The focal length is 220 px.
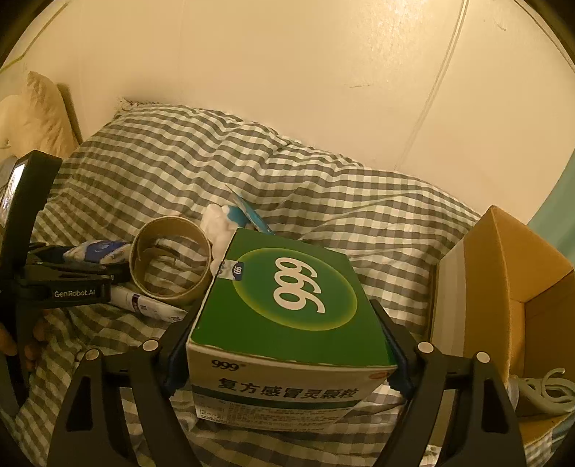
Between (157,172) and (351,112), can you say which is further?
(351,112)

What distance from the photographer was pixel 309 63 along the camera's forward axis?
0.766 feet

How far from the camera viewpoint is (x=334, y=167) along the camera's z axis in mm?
265

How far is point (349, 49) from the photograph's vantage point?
8.07 inches

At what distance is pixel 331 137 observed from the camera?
11.83 inches

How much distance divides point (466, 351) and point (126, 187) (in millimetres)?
345

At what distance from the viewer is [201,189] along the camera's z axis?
23.3 cm

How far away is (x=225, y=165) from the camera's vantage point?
24.6 cm

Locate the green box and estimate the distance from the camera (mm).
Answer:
(289,316), 80 mm

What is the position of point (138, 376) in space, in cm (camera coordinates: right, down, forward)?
(-5.0, 4.7, 5.2)

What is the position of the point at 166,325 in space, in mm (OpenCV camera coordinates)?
(-97, 73, 150)

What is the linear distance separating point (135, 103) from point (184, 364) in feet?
1.522

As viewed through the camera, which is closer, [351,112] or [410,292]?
[410,292]

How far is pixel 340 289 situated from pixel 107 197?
0.861ft

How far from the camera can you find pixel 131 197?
0.205m

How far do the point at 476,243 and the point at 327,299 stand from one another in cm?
13.5

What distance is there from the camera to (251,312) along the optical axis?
0.256 ft
